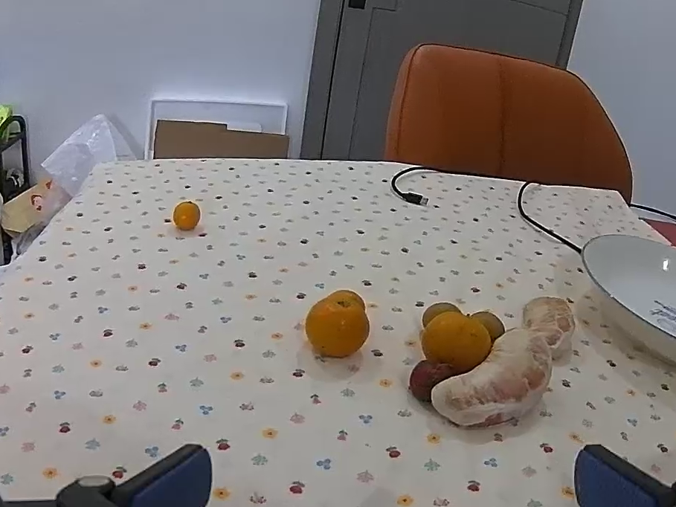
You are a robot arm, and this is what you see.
Determine the physical width of the small orange at <337, 326>.
(A) 9mm
(B) 23mm
(C) 14mm
(D) 38mm
Answer:
D
What's the distance from my viewpoint to the small orange at <337, 326>?
(A) 323mm
(B) 688mm
Answer:
A
How far is the rack at <11, 135> from where the picture was taken?
(A) 1394mm
(B) 2956mm
Answer:
A
